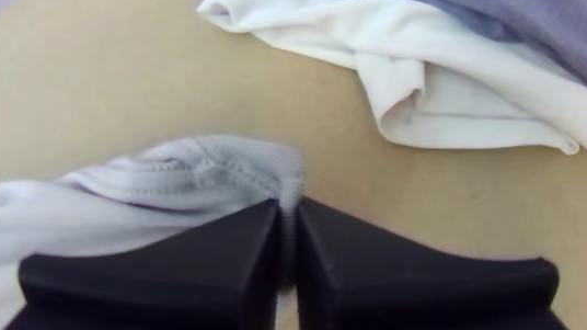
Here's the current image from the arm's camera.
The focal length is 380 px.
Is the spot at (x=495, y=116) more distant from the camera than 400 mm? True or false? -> False.
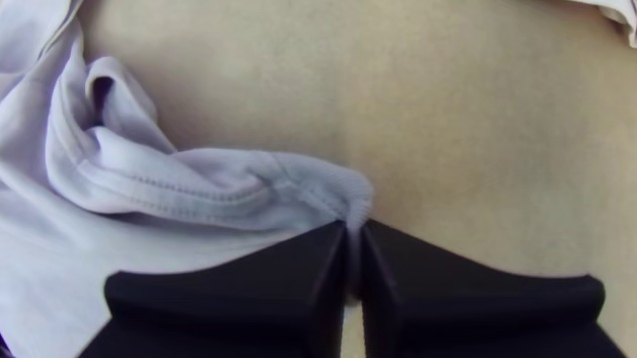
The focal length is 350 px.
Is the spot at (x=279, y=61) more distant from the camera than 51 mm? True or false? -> True.
